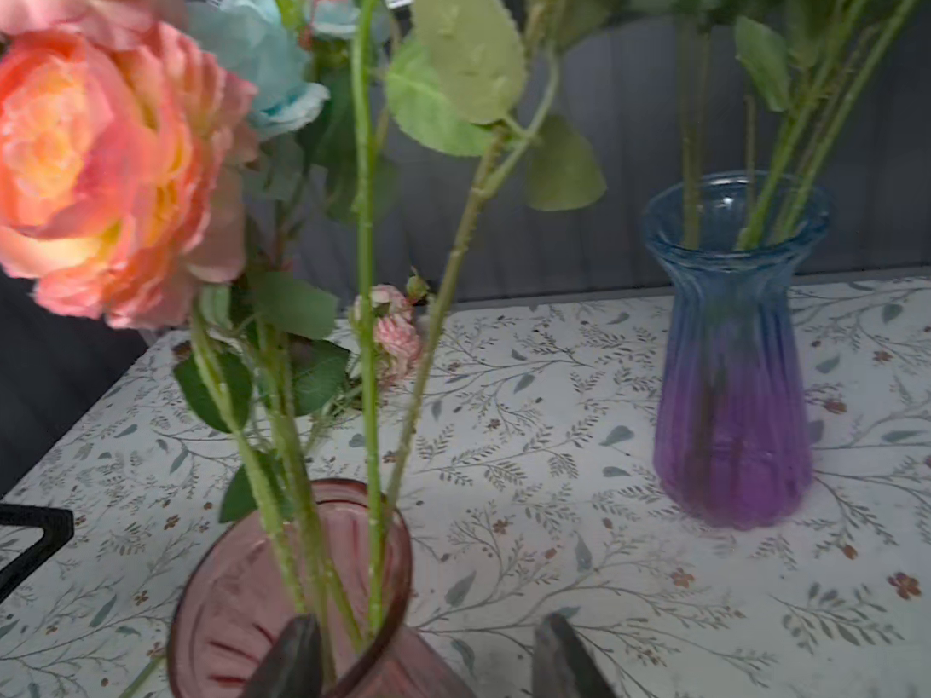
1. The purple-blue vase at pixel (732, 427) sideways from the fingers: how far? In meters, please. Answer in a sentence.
The side-to-side move that centers the gripper on the purple-blue vase is 0.204 m to the right.
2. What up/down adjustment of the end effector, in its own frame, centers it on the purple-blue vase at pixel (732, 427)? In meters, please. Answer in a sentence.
For the arm to point straight at the purple-blue vase at pixel (732, 427), its up/down shift in gripper coordinates is 0.139 m down.
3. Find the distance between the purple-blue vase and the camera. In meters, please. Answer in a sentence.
The scene depth at the purple-blue vase is 0.374 m.
